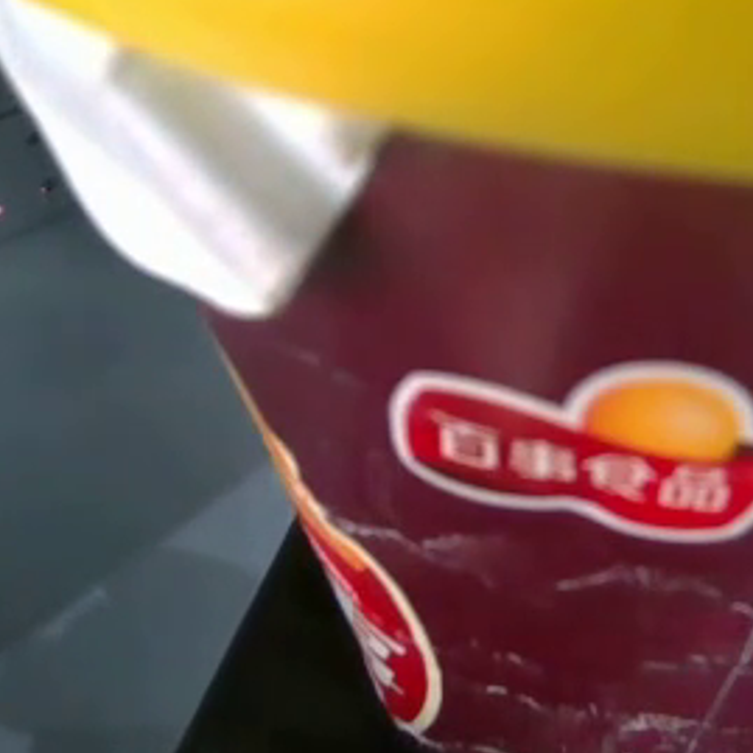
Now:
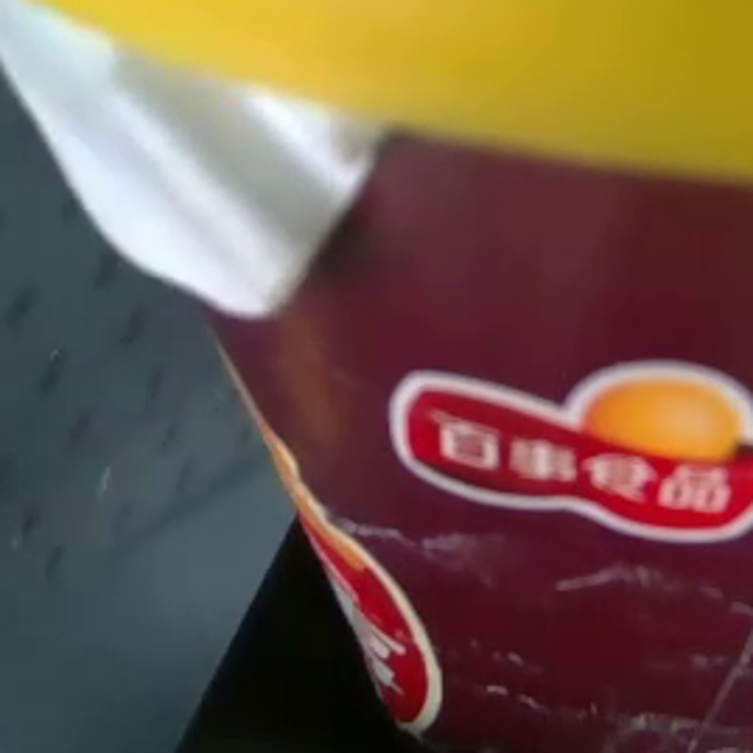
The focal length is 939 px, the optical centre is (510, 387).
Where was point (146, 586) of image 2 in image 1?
[12, 282]
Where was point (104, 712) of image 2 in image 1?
out of view
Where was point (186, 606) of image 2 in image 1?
[47, 297]
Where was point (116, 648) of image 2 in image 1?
out of view
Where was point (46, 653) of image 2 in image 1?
out of view
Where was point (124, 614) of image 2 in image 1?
out of view
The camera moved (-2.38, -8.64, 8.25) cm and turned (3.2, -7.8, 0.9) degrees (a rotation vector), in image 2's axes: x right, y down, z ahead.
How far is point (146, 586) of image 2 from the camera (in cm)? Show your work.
In image 1: (12, 282)
Lens distortion: small
Corrected for the turn = (12, 282) rotated by (-3.2, 7.8, -0.9) degrees = (166, 346)
Disparity in y = 346 - 586 = -240 px
Pixels from centre = 346 - 387 = -41 px
Depth = (focal length * move down - pixels from centre * move ahead) / disparity = (939 * (-8.64) - (-41) * 8.25) / (-240) = (-8112.96 - (-338.25)) / (-240) = -7774.71 / (-240) = 32.4 cm
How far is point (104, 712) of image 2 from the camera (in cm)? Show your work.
In image 1: out of view, so can't triangulate
Depth: about 29.4 cm
